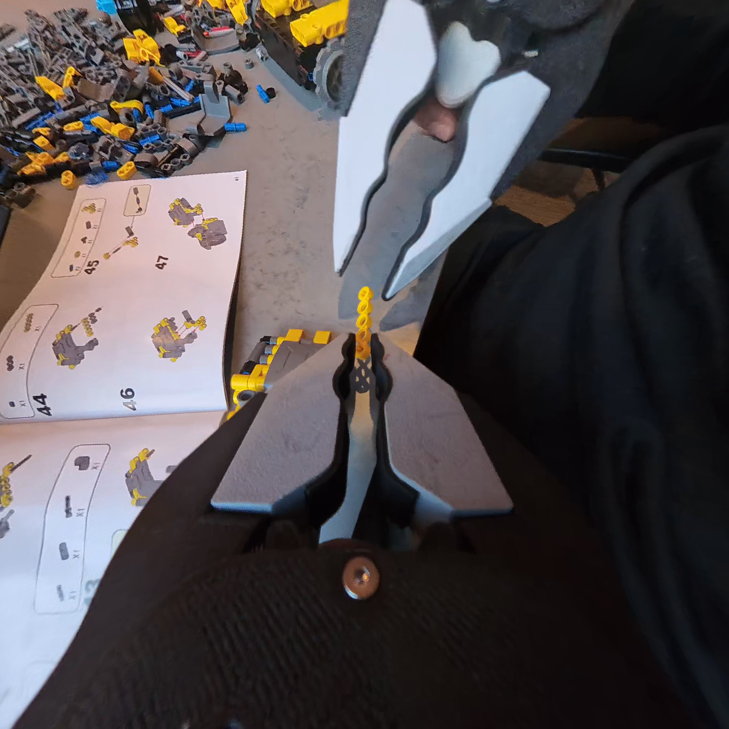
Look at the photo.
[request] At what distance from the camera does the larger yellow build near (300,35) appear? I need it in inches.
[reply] 8.8 inches
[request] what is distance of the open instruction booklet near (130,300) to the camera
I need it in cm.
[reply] 18.4 centimetres
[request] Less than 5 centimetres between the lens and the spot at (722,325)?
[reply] No
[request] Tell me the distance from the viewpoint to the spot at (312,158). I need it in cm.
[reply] 23.2 centimetres
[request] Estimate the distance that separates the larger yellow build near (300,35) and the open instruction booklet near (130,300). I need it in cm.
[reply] 22.6 centimetres
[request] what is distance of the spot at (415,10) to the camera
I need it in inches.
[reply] 4.3 inches
